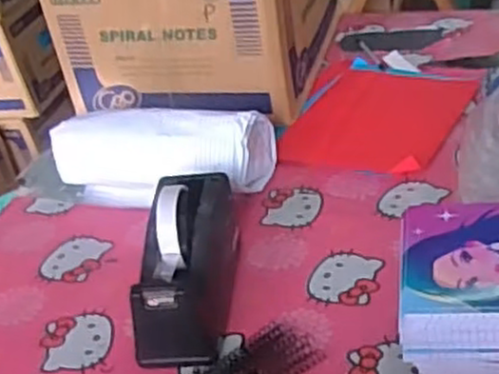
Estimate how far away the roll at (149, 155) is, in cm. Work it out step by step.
Edge pixels: (55, 165), (276, 143)
Physical size ≈ 27.4 cm
Size in the image = √((276 − 55)² + (165 − 143)²) = 222 px
Focal length ≈ 740 px
Depth = focal length × physical size / size in the image = 740 × 27.4 / 222 = 91.3 cm
